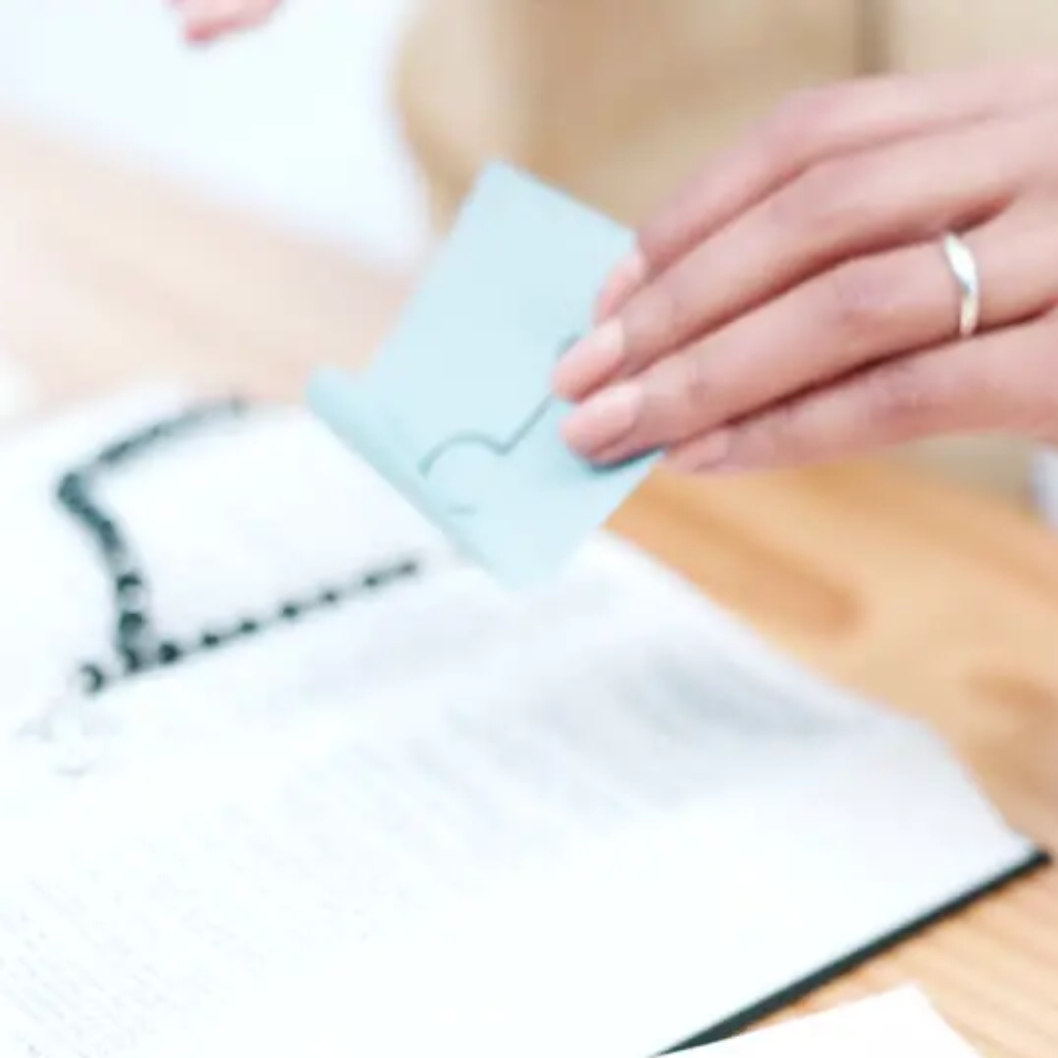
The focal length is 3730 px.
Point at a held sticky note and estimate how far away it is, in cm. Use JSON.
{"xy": [492, 382], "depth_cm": 61.3}
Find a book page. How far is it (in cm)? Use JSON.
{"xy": [390, 885], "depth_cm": 58.4}
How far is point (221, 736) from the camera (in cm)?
61.0
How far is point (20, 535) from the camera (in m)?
0.673
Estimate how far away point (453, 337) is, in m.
0.618
